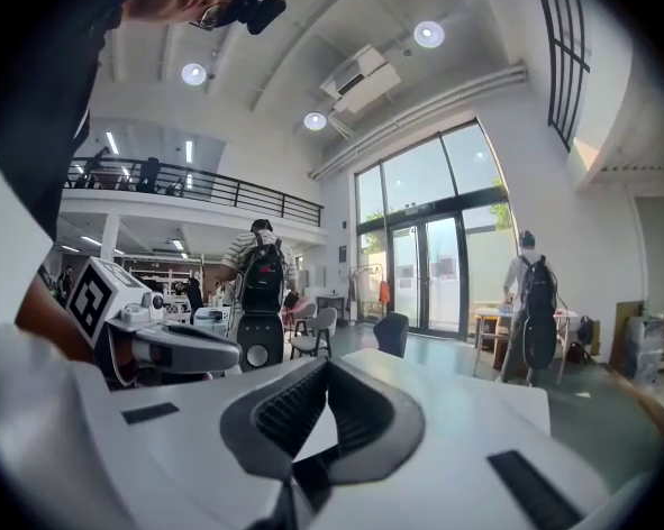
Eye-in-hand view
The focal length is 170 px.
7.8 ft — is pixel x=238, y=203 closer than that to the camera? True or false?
false
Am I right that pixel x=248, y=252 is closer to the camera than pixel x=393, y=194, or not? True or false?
true
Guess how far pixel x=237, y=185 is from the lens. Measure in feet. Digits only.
12.3
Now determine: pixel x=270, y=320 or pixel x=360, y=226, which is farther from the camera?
pixel x=360, y=226
